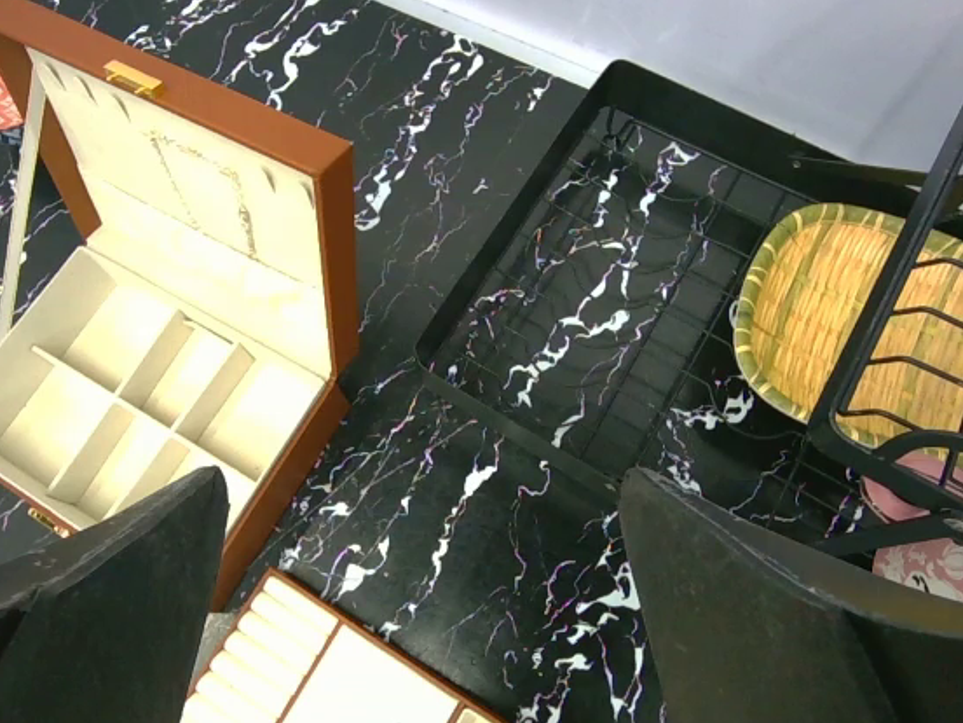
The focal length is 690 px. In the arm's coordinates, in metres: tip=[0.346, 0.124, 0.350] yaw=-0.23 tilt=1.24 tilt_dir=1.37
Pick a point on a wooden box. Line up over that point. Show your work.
Wooden box: at (187, 344)
Going straight down, the gripper lands at: (459, 599)
Offset right in the picture ≈ -0.208 m
Offset up in the picture ≈ 0.191 m
Picture right, in the arm's axes = (cos(yaw), sin(yaw)) = (cos(-0.23), sin(-0.23)) = (0.974, -0.228)
Picture up, in the arm's axes = (-sin(yaw), cos(yaw)) = (0.228, 0.974)
Move = offset right × picture right + offset up × picture up = -0.208 × (0.974, -0.228) + 0.191 × (0.228, 0.974) = (-0.159, 0.233) m
Target = tip + move = (0.346, 0.124) + (-0.159, 0.233) = (0.187, 0.357) m
Length of the move = √((-0.159)² + 0.233²) = 0.282 m
Lined up to begin with (within 0.02 m)? 0.282 ≥ 0.02, so no
